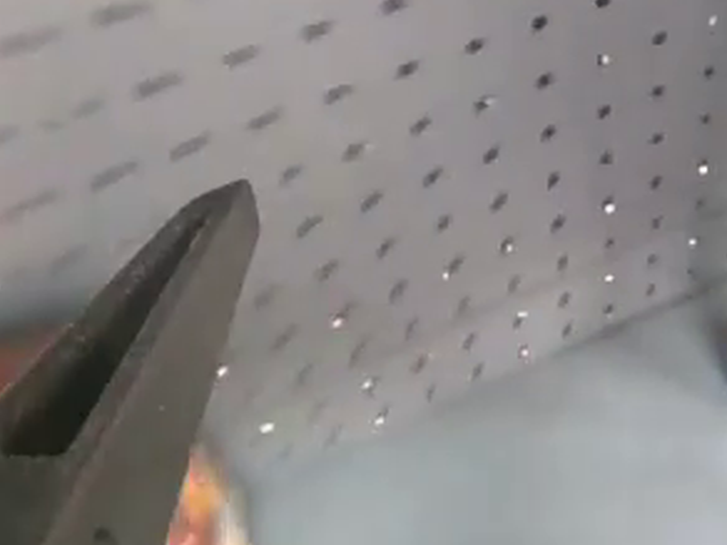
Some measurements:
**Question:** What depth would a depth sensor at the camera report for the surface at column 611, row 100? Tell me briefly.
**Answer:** The surface at column 611, row 100 sits about 320 millimetres away.

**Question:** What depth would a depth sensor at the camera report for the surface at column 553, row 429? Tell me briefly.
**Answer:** The surface at column 553, row 429 sits about 385 millimetres away.

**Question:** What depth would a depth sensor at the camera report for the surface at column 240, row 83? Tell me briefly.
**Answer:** The surface at column 240, row 83 sits about 267 millimetres away.

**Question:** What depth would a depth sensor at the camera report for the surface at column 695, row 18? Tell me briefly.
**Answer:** The surface at column 695, row 18 sits about 304 millimetres away.

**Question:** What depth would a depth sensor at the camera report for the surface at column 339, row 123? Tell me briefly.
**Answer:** The surface at column 339, row 123 sits about 289 millimetres away.

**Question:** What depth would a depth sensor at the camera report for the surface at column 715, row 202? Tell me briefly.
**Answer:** The surface at column 715, row 202 sits about 377 millimetres away.

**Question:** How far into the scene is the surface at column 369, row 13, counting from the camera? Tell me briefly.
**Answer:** Around 265 millimetres.

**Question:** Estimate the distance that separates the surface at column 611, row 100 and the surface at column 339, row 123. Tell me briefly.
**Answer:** Just about 114 millimetres.

